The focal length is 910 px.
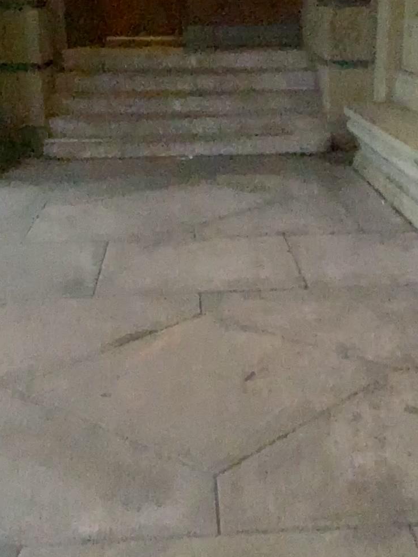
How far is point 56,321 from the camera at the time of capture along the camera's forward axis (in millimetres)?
3783

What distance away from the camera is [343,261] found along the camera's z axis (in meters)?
4.43

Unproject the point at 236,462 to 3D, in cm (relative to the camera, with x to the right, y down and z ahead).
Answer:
(8, 53, 265)

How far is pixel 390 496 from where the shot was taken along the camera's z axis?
7.99ft

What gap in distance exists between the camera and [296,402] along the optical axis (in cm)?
301

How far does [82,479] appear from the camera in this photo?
2.59m

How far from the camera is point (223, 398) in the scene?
3.07 meters

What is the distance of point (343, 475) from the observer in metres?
2.55

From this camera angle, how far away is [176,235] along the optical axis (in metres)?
4.89

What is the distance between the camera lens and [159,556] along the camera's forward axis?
2.23m
